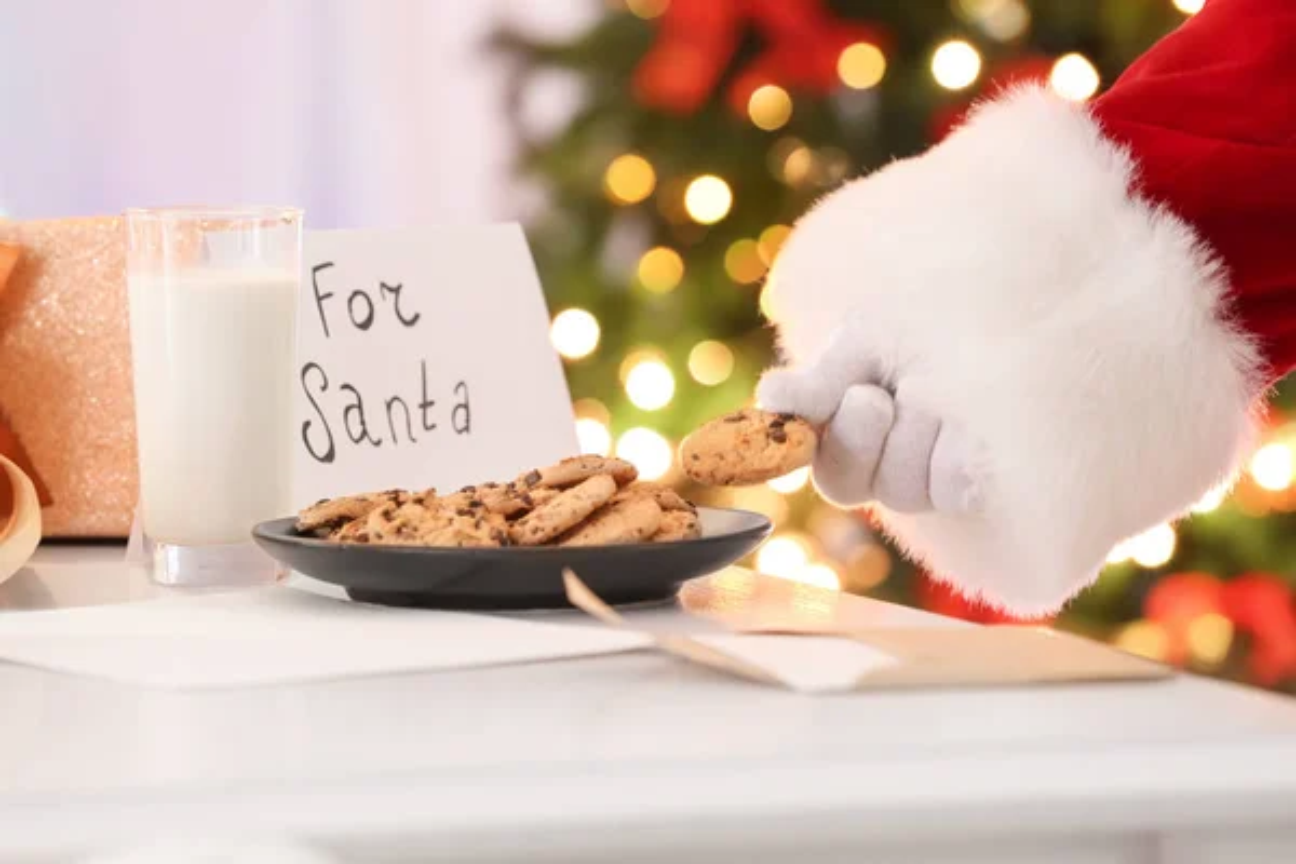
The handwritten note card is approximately 5 inches in width.
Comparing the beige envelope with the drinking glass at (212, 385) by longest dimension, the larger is the beige envelope.
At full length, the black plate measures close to 7 inches.
